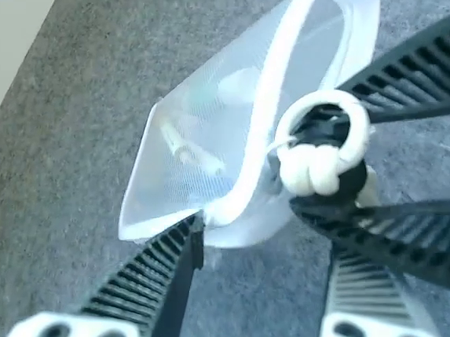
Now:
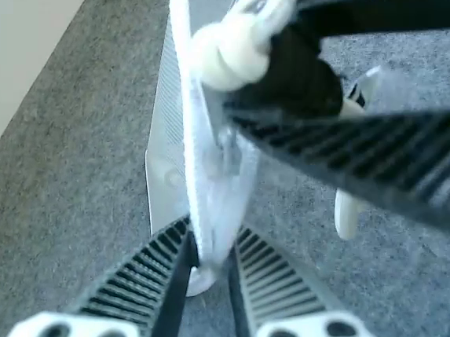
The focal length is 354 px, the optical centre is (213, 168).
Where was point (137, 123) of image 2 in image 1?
[137, 88]
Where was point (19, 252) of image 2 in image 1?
[30, 216]
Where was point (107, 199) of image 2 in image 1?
[112, 163]
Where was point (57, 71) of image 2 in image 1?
[52, 38]
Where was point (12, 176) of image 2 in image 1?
[15, 144]
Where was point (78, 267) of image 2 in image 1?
[89, 227]
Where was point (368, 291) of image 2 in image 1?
hidden
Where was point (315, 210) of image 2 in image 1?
hidden
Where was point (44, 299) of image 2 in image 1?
[58, 257]
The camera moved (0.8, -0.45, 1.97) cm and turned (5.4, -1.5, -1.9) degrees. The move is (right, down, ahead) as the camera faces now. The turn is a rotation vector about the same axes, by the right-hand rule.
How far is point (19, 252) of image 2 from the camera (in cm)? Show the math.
Same point in image 1: (30, 216)
Lens distortion: small
With the camera's turn undone = (30, 216) rotated by (-5.4, 1.5, 1.9) degrees = (37, 244)
Shift in x = 37 - 19 = 18 px
Pixels from centre = 37 - 213 = -176 px
Depth = (focal length * move right - pixels from centre * move ahead) / shift = (354 * 0.8 - (-176) * 1.97) / 18 = (283.2 - (-346.72)) / 18 = 629.92 / 18 = 35.0 cm
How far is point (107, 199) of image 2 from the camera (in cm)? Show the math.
Same point in image 1: (112, 163)
Lens distortion: small
With the camera's turn undone = (112, 163) rotated by (-5.4, 1.5, 1.9) degrees = (121, 193)
Shift in x = 121 - 107 = 14 px
Pixels from centre = 121 - 213 = -92 px
Depth = (focal length * move right - pixels from centre * move ahead) / shift = (354 * 0.8 - (-92) * 1.97) / 14 = (283.2 - (-181.24)) / 14 = 464.44 / 14 = 33.2 cm
